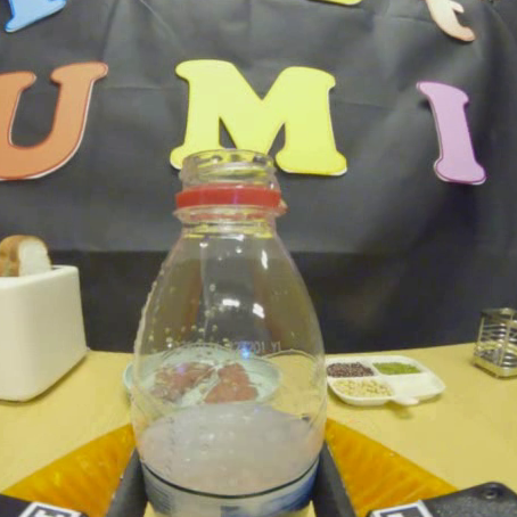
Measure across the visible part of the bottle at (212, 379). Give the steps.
Real span ≈ 5.2 cm
Endpoints: (133, 379), (323, 379)
Span in pixels = 323 − 133 = 190 px
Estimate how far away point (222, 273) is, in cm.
9.2
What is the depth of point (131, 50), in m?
0.631
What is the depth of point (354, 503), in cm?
7.7
